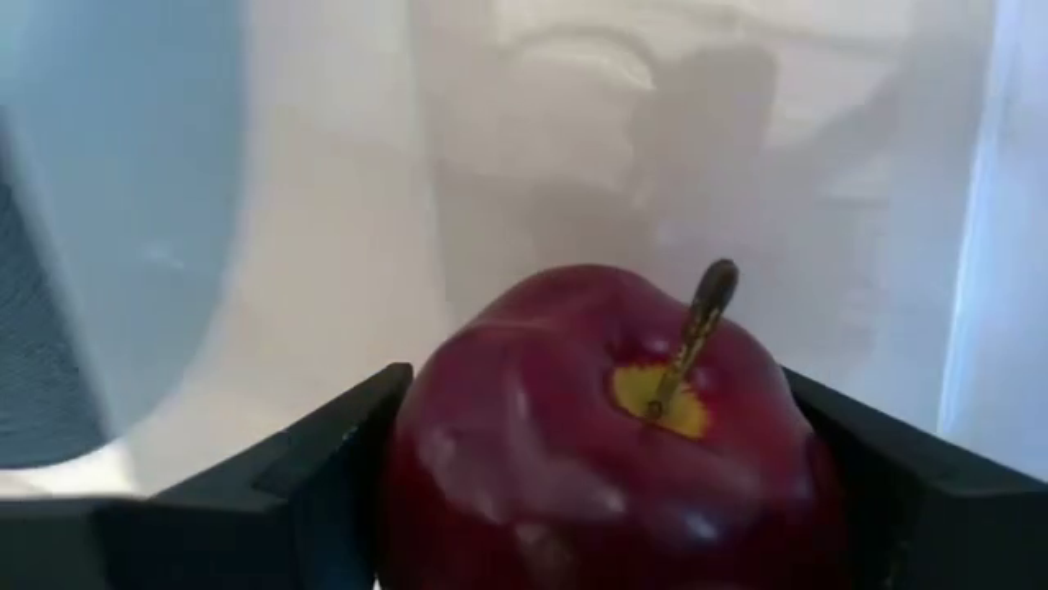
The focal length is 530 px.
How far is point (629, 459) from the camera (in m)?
0.064
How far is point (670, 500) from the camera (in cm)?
6.1
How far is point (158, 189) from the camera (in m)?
0.174
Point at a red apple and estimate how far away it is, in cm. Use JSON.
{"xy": [614, 428], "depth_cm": 6.7}
